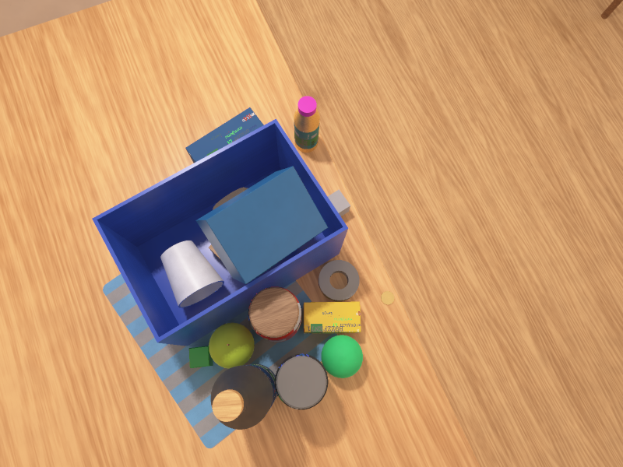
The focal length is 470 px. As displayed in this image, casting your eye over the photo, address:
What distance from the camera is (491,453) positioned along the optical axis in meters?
1.520

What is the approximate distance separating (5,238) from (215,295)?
1.264ft

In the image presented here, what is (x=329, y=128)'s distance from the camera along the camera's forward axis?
5.923 ft

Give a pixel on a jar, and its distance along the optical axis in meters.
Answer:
(275, 314), 0.682 meters

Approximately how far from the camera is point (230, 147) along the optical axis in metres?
0.693

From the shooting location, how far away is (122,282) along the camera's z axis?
0.808 metres

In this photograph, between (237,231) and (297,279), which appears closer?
(237,231)

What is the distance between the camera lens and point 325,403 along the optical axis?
765 millimetres

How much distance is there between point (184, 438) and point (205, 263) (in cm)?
27.9

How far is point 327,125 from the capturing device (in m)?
1.808

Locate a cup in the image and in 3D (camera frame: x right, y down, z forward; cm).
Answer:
(189, 274), at (-19.0, 6.4, 73.3)

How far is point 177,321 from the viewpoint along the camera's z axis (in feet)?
2.578

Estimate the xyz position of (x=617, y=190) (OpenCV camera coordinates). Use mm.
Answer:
(1148, -162, 1764)

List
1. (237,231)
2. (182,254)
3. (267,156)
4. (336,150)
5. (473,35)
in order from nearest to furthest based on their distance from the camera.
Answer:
(237,231)
(182,254)
(267,156)
(336,150)
(473,35)

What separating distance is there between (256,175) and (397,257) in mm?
952

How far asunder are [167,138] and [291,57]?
114.8 cm

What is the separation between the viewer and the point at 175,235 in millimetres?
828

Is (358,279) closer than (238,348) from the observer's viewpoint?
No

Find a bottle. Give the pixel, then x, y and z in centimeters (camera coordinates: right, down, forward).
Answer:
(306, 124), at (-0.8, -18.0, 78.0)

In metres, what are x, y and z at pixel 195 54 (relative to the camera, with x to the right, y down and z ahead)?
(-0.229, -0.353, 0.927)
